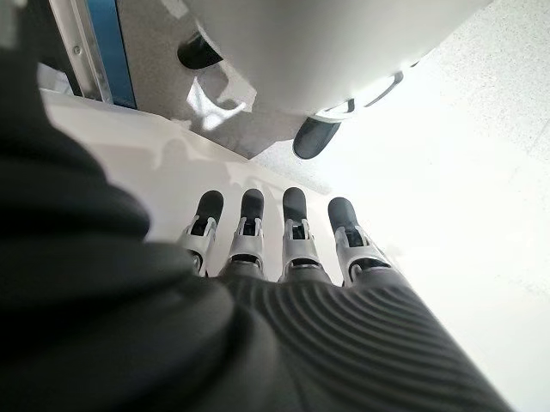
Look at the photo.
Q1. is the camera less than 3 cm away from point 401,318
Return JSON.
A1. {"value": false}

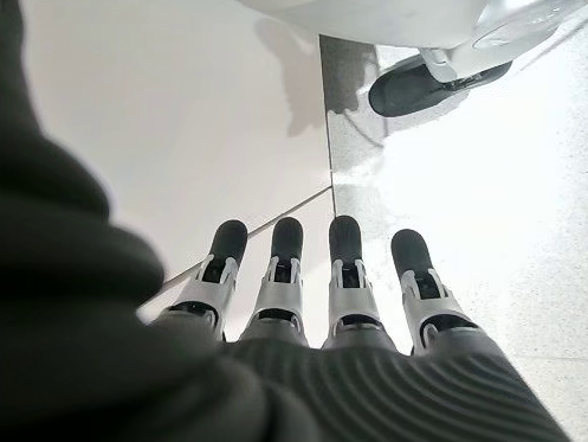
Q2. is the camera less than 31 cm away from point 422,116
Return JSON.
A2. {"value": false}

